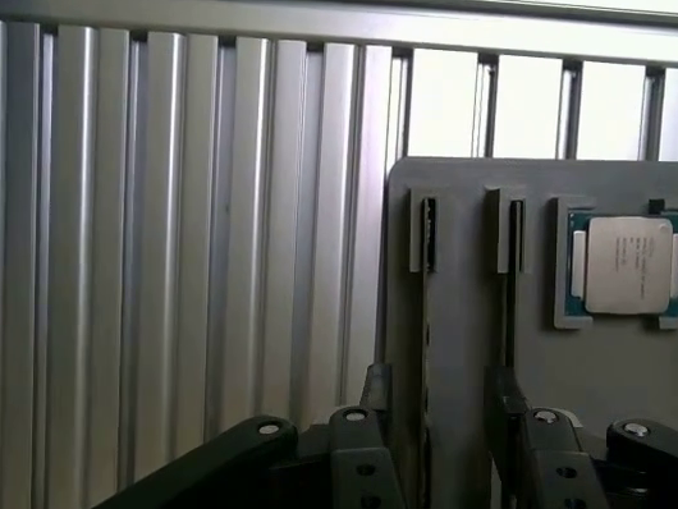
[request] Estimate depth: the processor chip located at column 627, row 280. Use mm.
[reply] Around 219 mm.
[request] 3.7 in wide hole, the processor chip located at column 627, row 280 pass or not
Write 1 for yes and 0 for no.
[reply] 1
